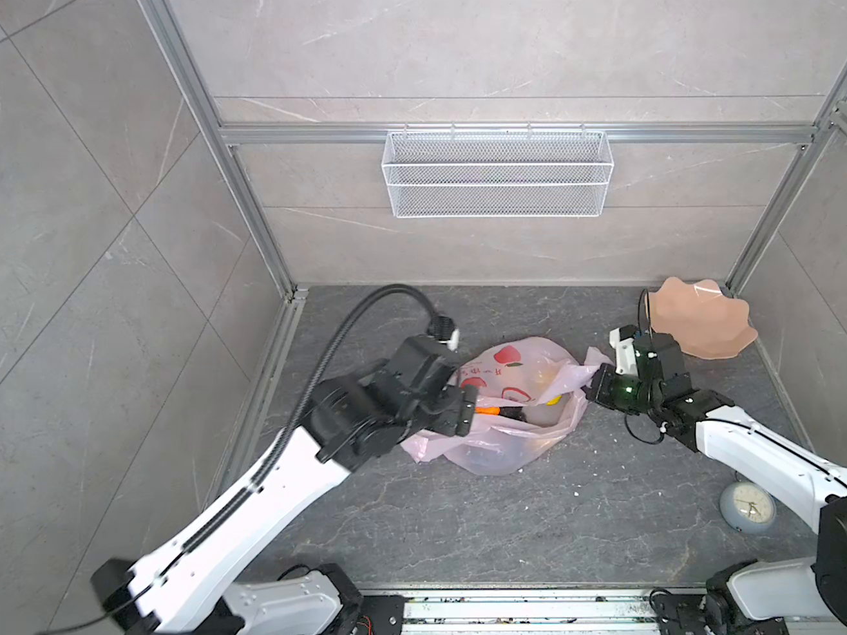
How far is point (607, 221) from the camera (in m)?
1.112
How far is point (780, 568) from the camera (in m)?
0.570
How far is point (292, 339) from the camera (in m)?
1.129
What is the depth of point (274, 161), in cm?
99.0
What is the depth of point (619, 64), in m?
0.845
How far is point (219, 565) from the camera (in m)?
0.392
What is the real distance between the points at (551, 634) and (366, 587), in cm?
31.6
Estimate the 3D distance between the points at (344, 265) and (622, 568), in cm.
92.9
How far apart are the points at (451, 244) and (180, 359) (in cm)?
62.1
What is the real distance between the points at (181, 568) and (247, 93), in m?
0.837
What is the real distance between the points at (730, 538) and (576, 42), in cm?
91.3
